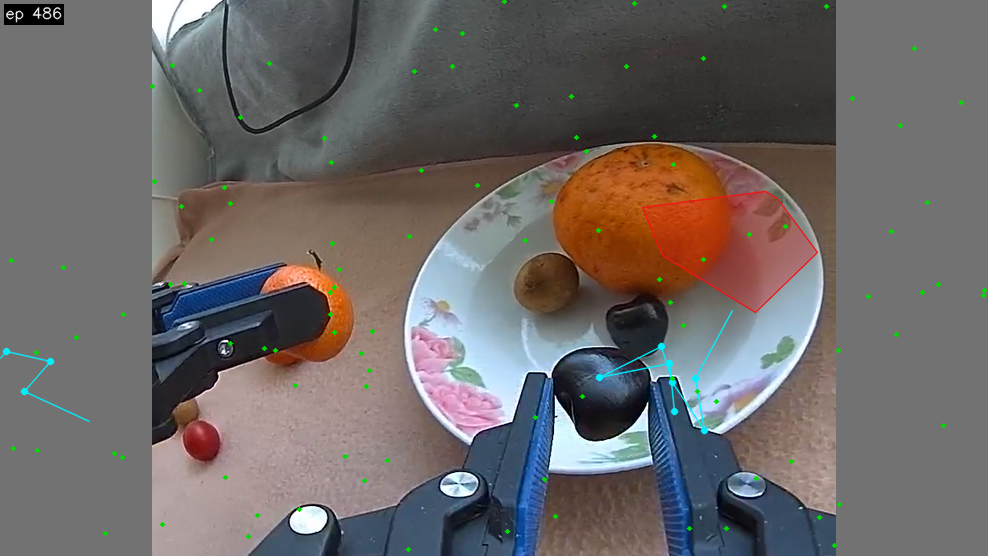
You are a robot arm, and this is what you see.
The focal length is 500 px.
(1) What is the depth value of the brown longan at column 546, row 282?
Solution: Depth: 21.6 centimetres.
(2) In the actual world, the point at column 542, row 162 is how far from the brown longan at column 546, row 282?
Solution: Straight line: 10.8 centimetres.
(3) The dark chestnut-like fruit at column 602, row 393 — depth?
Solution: It's 11.2 centimetres away.
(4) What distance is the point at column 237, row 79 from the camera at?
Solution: Its depth is about 35.8 centimetres.
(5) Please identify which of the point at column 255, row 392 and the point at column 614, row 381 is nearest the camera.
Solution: Should be the point at column 614, row 381.
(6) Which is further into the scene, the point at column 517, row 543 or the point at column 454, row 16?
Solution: The point at column 454, row 16 sits farther back.
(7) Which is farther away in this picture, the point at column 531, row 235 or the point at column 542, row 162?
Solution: It's the point at column 542, row 162.
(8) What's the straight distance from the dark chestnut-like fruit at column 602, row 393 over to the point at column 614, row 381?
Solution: Close to 0.4 centimetres.
